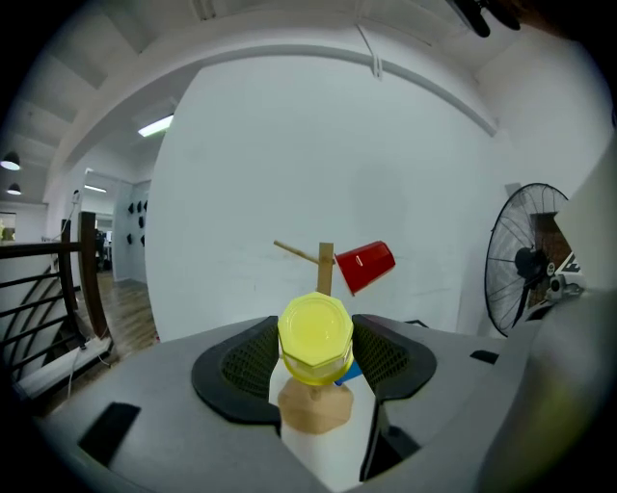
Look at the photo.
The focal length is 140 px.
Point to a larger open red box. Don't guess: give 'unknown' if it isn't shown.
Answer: unknown
I'd like the distance from the camera to the point at (192, 283). (Unit: mm)
Answer: 448
Give a pixel on a post, and its distance along the optical axis in mm. Don't guess: give 'unknown' if it isn't shown.
Answer: (326, 270), 205 mm
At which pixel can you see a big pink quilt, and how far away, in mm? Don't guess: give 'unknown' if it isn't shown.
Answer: unknown
Find out if the yellow cup is farther than 56 mm from the camera
True or false? Don't guess: give 'unknown' if it isn't shown.
Answer: True.
